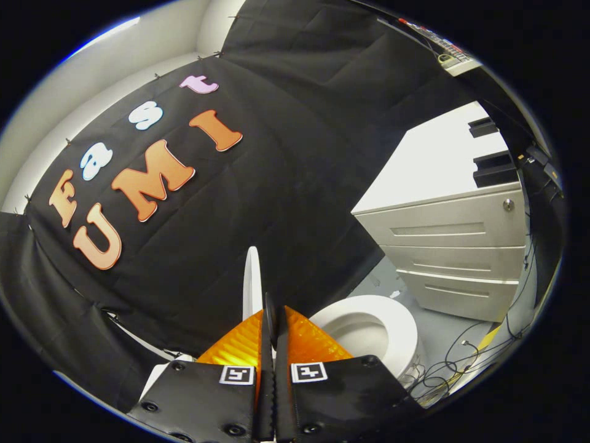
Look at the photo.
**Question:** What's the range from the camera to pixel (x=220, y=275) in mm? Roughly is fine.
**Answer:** It's 915 mm away.

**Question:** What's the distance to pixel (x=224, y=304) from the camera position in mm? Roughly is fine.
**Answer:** It's about 927 mm away.

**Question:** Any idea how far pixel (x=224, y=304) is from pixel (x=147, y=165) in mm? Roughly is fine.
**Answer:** 925 mm or so.

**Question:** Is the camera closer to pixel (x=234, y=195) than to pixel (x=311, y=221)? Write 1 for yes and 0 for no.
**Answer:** 1

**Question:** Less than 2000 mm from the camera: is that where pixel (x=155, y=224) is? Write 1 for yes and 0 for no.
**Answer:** 1

